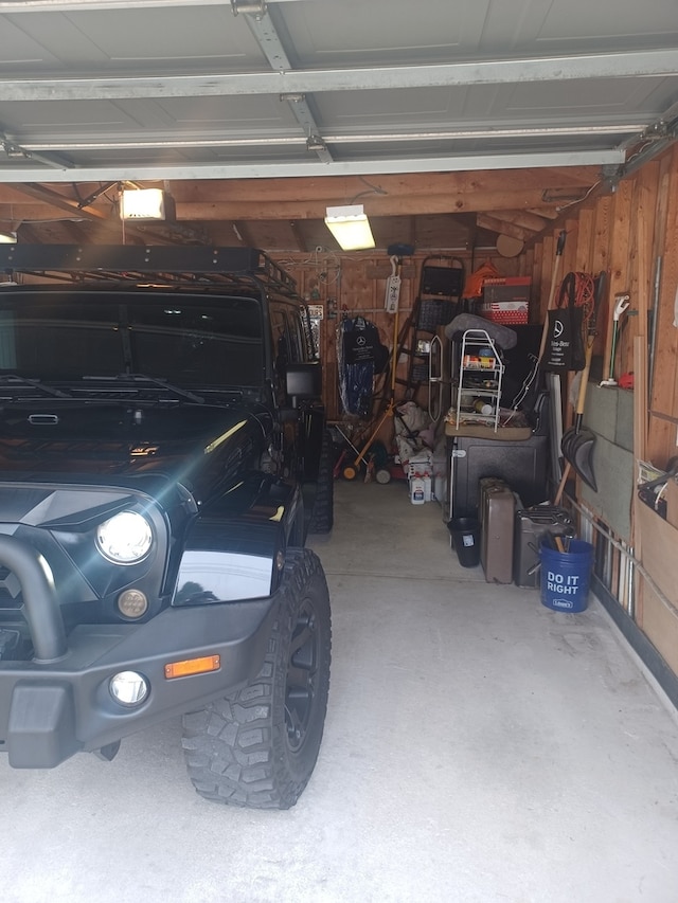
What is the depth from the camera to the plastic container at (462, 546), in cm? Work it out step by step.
Edge pixels: (462, 517), (468, 568)
Physical size across the line of sight ≈ 36.4 cm
Size in the image = √((468 - 462)² + (568 - 517)²) = 51 px
Focal length ≈ 640 px
Distance from the camera = focal length · physical size / size in the image = 640 · 36.4 / 51 = 456.8 cm
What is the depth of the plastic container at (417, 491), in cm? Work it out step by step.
Edge pixels: (417, 477), (417, 505)
Physical size across the line of sight ≈ 27.3 cm
Size in the image = 505 - 477 = 28 px
Distance from the camera = focal length · physical size / size in the image = 640 · 27.3 / 28 = 624.0 cm
